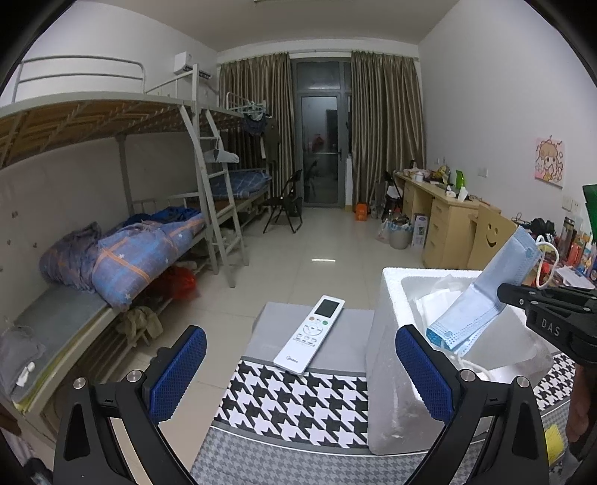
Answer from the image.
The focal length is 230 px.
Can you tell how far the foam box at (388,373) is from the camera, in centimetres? 19.1
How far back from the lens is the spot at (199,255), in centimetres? 213.5
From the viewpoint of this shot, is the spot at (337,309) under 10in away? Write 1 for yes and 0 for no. 0
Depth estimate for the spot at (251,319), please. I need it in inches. 58.1
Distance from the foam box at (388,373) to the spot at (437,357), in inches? 5.4
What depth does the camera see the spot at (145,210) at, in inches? 75.6
